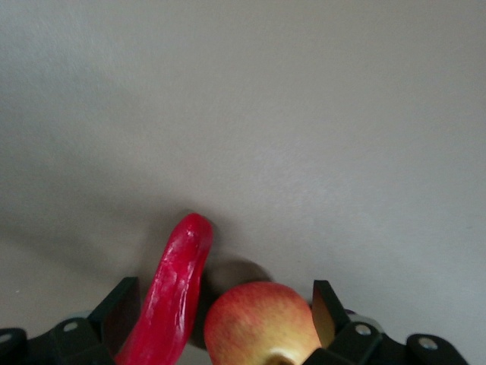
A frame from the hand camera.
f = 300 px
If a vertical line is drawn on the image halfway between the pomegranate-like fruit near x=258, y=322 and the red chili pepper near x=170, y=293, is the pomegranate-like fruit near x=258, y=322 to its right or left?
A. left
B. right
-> B. right
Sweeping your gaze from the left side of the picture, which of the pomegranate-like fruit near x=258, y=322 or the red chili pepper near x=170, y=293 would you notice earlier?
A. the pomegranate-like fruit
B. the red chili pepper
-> B. the red chili pepper
